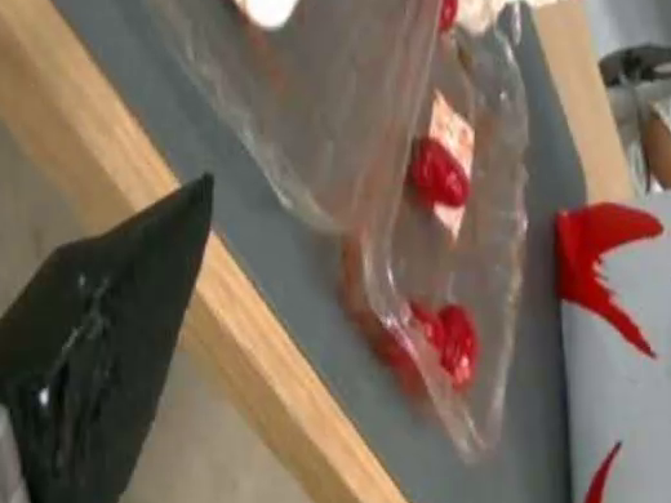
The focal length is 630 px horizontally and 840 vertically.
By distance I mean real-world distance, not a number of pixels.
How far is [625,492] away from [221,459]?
2.976 feet

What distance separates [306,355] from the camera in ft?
0.729

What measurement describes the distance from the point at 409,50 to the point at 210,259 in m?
0.129

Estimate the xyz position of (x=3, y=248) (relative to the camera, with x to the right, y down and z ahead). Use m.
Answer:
(-0.456, -0.005, 0.917)

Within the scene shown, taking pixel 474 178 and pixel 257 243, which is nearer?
pixel 257 243

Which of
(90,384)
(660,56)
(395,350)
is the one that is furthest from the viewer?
(660,56)

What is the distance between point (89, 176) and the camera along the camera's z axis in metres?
0.174

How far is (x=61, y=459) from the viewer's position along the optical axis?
81mm

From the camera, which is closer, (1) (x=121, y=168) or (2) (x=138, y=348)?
(2) (x=138, y=348)

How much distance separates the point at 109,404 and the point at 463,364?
183mm

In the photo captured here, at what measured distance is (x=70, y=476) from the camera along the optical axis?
8.3cm

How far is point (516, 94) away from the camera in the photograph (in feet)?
1.195

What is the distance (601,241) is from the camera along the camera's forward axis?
0.460m

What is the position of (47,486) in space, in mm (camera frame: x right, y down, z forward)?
(-34, 21, 78)

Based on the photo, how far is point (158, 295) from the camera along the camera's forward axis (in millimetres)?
106

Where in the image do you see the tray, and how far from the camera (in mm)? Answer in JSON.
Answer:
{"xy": [340, 72], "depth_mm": 251}

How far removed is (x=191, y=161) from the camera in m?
0.190
